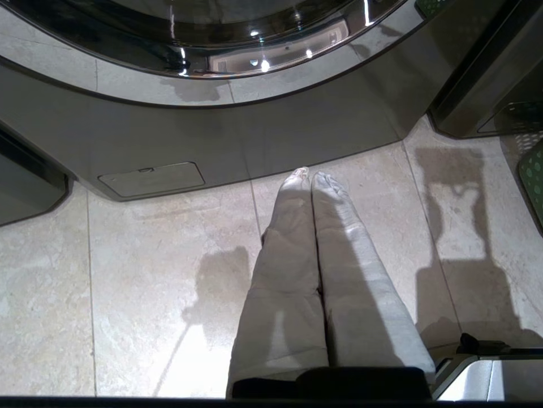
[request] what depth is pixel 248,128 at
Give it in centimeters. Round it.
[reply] 55 cm
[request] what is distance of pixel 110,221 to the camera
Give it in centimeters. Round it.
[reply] 74 cm
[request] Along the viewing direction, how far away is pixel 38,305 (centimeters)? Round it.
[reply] 70 cm
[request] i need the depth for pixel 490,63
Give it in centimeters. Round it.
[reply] 57 cm
